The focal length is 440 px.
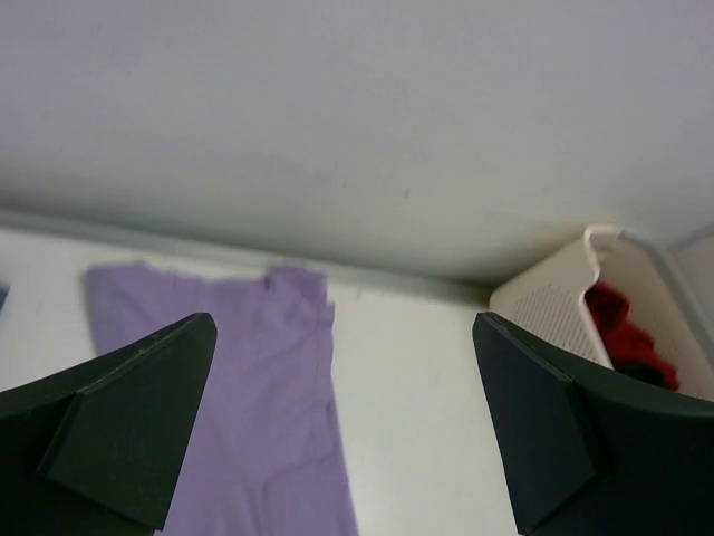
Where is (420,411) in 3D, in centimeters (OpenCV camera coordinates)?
(7.8, 17.9, 54.2)

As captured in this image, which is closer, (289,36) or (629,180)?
(289,36)

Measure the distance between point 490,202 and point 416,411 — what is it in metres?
0.27

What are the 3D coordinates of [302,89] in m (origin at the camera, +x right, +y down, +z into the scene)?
(-0.042, -0.139, 0.342)

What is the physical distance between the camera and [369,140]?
0.40 m

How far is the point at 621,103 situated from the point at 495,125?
118 millimetres

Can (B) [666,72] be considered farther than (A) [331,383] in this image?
No

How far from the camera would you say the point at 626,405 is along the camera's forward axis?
66mm

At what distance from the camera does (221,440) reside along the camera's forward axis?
413 millimetres

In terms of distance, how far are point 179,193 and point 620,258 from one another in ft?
2.15

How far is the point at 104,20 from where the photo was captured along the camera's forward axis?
0.909ft

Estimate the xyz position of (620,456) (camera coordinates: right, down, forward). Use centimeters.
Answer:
(4.1, 2.9, 6.6)

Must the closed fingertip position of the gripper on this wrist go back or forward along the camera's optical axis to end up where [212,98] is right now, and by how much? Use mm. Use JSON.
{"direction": "forward", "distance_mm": 189}

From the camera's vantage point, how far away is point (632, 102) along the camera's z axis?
1.309 ft

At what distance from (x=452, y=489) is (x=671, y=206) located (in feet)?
1.54

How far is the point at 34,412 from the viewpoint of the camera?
0.229 ft

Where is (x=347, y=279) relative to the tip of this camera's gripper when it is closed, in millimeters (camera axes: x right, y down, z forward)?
(-7, -1, 435)

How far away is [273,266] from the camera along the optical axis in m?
0.54

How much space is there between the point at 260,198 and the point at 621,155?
15.35 inches

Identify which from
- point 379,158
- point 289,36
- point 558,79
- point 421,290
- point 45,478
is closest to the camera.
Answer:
point 45,478

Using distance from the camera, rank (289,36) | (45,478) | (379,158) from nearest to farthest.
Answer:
(45,478) < (289,36) < (379,158)

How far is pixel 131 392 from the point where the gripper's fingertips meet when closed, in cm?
6.9

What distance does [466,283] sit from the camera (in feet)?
2.32

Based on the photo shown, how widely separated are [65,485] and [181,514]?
352mm

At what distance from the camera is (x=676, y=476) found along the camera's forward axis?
0.06 meters

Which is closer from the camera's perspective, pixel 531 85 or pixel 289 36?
pixel 289 36

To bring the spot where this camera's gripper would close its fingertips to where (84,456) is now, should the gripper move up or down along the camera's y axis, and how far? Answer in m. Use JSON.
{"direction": "down", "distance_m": 0.019}
